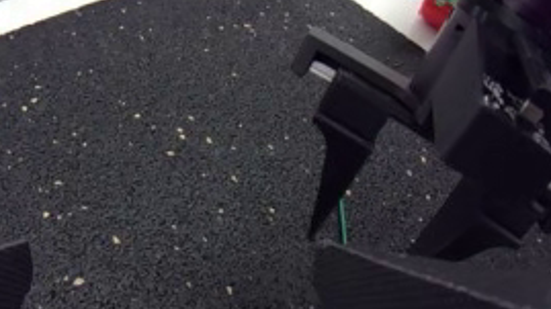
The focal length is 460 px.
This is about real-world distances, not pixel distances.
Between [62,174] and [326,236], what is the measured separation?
7.24 inches

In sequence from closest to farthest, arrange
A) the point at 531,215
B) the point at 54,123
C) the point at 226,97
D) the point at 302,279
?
1. the point at 531,215
2. the point at 302,279
3. the point at 54,123
4. the point at 226,97

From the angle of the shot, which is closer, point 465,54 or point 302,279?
point 465,54

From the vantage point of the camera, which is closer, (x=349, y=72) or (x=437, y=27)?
(x=349, y=72)

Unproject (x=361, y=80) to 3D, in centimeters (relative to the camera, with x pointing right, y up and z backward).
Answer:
(4.0, 3.3, -20.8)

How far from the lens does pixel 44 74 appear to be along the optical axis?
341 millimetres

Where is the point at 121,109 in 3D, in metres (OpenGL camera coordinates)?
(-0.117, 0.034, -0.340)

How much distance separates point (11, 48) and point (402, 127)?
0.36 m

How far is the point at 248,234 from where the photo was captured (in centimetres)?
29.9

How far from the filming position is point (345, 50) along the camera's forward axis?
209 mm

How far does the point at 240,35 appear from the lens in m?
0.44

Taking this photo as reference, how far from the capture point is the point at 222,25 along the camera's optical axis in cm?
44.5

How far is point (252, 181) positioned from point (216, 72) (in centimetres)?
11.6

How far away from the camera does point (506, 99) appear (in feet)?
0.49

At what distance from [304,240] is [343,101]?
12.8 cm

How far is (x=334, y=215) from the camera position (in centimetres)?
32.8

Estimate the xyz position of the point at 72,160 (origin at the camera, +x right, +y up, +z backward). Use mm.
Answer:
(-138, -5, -296)

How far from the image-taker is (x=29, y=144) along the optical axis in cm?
29.4

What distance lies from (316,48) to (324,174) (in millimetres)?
64

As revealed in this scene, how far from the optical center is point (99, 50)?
1.235 feet

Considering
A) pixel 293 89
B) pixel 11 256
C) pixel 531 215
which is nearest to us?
pixel 11 256

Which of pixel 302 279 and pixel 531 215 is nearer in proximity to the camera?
pixel 531 215

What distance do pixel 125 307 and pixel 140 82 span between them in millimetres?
192
